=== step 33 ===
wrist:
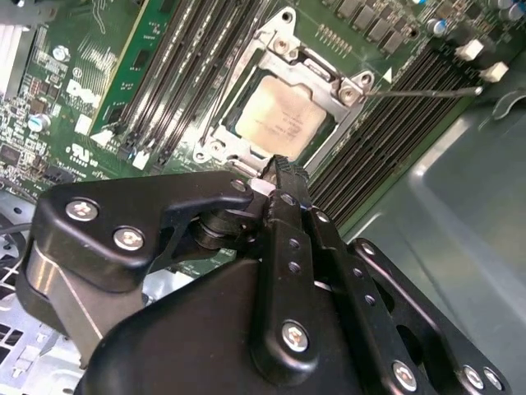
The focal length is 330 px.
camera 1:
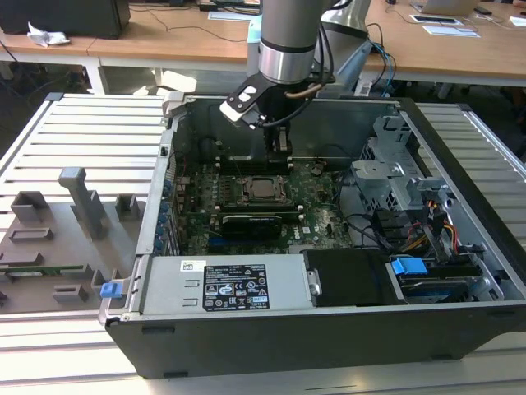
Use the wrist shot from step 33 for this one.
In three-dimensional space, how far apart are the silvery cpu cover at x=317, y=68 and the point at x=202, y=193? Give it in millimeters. 116 mm.
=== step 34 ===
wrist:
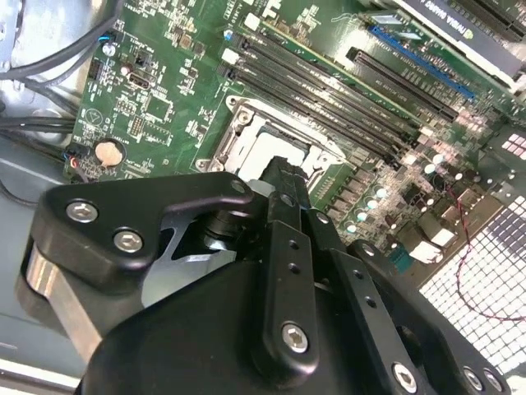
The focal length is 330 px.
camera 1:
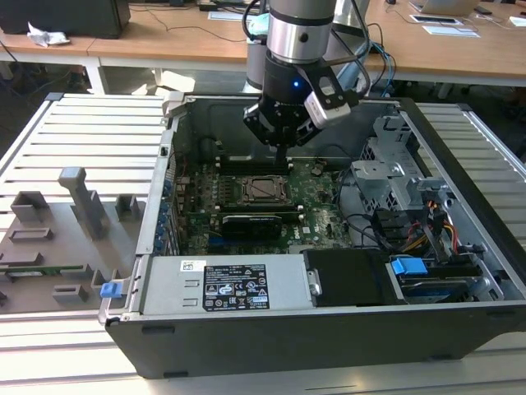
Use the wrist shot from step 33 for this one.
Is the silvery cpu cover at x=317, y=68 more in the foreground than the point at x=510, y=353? No.
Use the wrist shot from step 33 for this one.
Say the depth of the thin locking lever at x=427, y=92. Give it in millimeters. 188 mm.
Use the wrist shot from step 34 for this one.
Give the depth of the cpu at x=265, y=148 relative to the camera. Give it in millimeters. 244 mm.
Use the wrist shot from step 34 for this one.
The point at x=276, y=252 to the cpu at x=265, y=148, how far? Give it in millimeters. 167 mm.
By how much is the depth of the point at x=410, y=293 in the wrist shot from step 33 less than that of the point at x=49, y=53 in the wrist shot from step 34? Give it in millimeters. 124 mm.
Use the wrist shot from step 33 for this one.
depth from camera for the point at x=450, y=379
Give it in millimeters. 80 mm.
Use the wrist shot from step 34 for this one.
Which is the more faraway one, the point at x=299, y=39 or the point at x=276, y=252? The point at x=299, y=39.
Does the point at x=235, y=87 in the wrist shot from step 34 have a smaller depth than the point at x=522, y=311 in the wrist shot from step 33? No.
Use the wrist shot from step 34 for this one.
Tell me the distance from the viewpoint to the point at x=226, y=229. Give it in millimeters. 108 mm.
